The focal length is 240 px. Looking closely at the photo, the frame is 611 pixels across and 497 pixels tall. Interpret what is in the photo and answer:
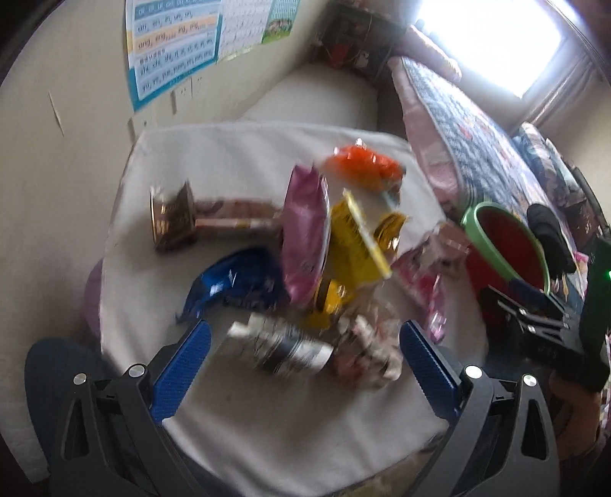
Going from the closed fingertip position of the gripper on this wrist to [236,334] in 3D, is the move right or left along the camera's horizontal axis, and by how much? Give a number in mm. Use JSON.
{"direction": "left", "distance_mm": 53}

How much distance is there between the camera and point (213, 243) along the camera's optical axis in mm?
248

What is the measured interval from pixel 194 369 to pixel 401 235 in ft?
1.06

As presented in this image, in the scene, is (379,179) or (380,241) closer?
(380,241)

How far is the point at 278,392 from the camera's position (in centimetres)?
20.3

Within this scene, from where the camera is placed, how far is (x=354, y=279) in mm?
243

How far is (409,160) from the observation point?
0.43m

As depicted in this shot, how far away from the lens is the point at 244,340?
17.3 centimetres

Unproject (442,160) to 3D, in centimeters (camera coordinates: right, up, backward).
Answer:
(32.7, 23.2, -45.8)

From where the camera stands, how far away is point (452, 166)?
43.2 centimetres

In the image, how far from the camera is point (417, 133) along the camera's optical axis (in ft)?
1.98

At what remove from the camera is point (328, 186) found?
1.085ft

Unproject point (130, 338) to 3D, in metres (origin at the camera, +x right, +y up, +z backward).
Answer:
(-0.177, -0.081, -0.177)

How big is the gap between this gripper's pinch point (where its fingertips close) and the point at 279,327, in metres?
0.09

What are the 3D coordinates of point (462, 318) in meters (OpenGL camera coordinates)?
(0.247, -0.095, -0.301)

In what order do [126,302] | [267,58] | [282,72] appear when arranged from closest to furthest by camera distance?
1. [126,302]
2. [267,58]
3. [282,72]

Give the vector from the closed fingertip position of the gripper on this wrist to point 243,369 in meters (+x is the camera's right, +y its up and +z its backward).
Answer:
(-0.060, -0.073, -0.073)

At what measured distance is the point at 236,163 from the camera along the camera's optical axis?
0.998 feet

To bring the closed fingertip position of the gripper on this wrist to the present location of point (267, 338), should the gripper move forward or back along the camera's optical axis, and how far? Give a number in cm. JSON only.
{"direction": "forward", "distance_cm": 4.7}

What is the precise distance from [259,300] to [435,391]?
0.18 m

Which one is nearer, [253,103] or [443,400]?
[443,400]

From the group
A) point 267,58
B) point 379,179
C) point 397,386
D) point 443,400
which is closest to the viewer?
point 443,400

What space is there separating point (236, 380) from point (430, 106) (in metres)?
0.94

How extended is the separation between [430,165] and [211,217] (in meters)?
0.50

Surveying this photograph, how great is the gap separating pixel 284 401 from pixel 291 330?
76 mm

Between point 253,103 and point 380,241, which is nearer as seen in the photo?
point 380,241

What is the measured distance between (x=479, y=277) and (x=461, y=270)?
0.04 m
